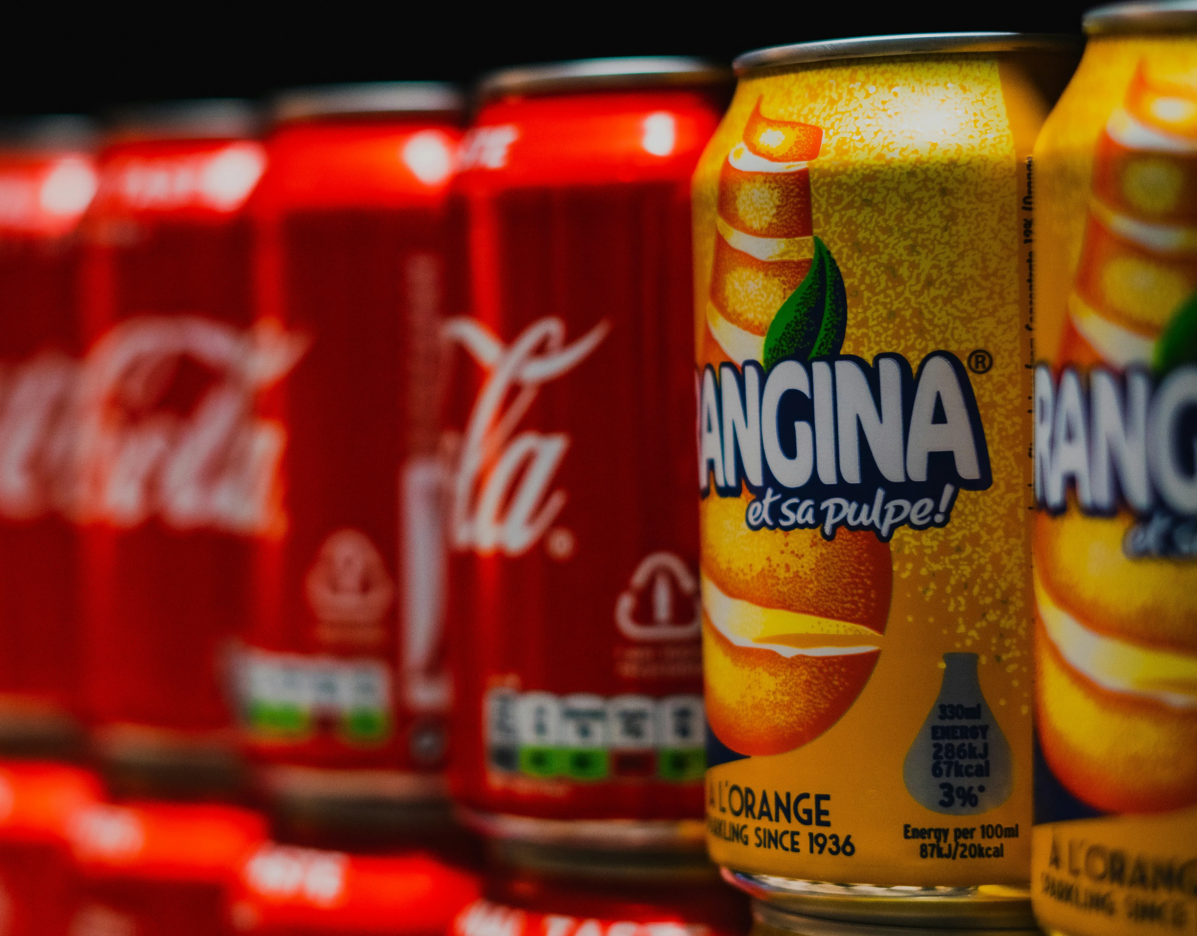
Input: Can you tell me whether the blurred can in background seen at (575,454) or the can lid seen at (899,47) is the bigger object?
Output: blurred can in background
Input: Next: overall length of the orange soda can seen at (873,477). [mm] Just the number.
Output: 119
